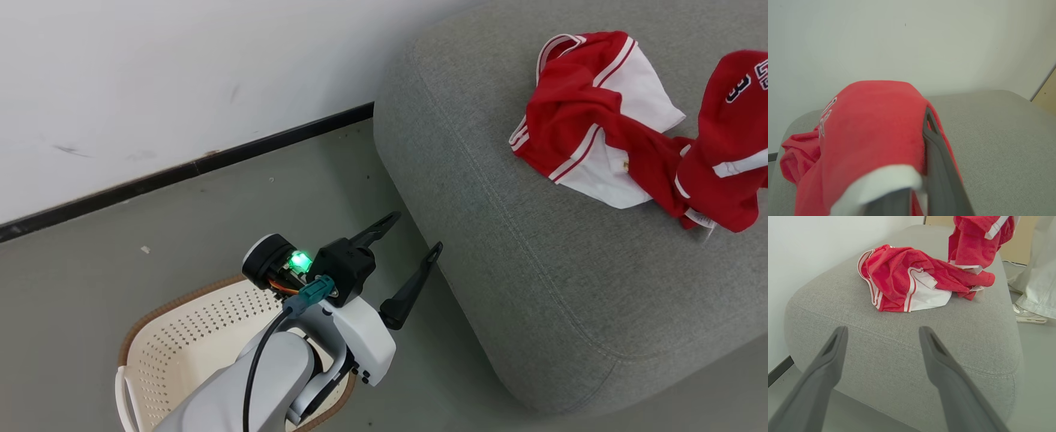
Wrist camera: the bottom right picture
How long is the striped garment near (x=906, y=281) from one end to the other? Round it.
31 cm
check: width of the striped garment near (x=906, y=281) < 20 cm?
yep
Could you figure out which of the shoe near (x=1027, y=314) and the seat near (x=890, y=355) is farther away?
the shoe
